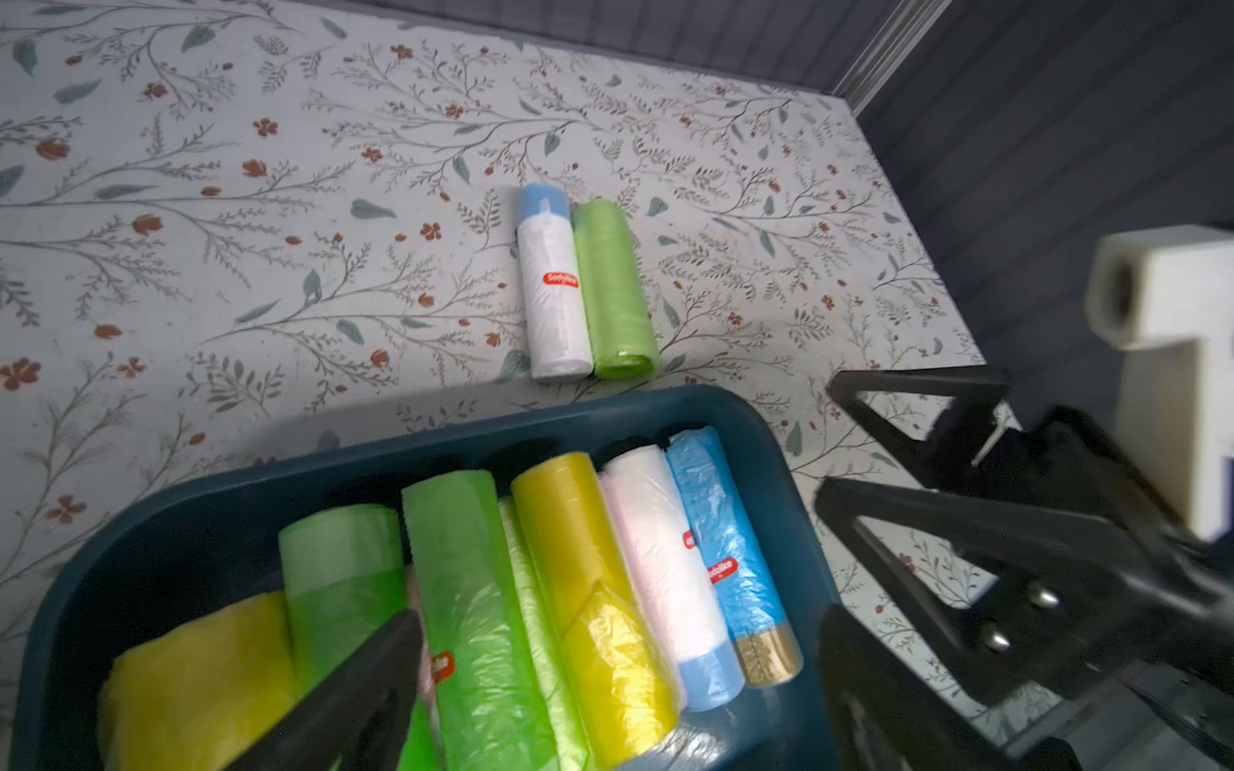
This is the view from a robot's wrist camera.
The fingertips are one hundred ninety-nine millimetres off the tabletop.
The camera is three hundred one millimetres above the tabletop.
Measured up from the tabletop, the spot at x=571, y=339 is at forty-one millimetres.
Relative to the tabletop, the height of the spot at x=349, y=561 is eighty-two millimetres.
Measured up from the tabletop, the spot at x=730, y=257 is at zero millimetres.
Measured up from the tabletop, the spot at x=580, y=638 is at eighty-five millimetres.
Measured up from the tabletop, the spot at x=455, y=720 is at eighty-five millimetres.
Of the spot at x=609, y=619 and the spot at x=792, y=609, the spot at x=792, y=609 is lower.
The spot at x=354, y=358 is zero millimetres above the tabletop.
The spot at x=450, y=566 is eighty-six millimetres above the tabletop.
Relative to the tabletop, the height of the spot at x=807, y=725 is twenty-five millimetres.
